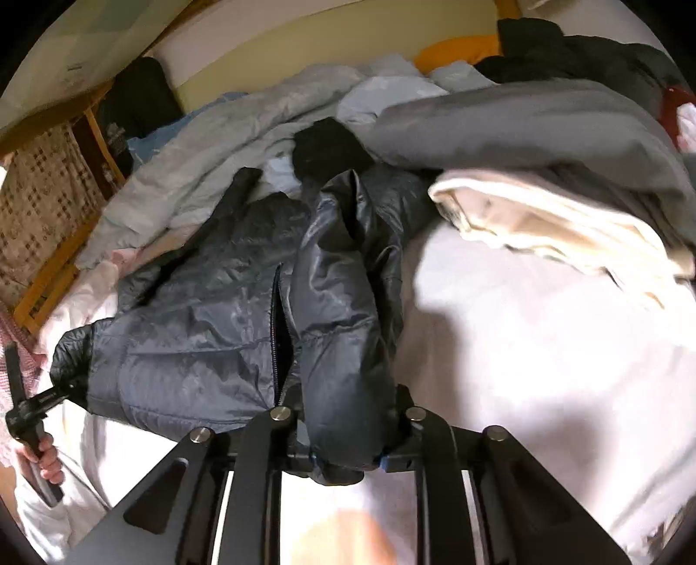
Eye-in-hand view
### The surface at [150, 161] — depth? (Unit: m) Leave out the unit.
0.723

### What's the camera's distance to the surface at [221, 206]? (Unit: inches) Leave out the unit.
20.9

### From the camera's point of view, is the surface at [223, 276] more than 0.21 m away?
Yes

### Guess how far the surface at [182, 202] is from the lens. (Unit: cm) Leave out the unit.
68.7

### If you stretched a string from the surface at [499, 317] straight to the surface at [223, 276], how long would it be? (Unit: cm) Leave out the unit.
31.8

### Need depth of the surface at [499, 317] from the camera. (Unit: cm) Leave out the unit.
18.0

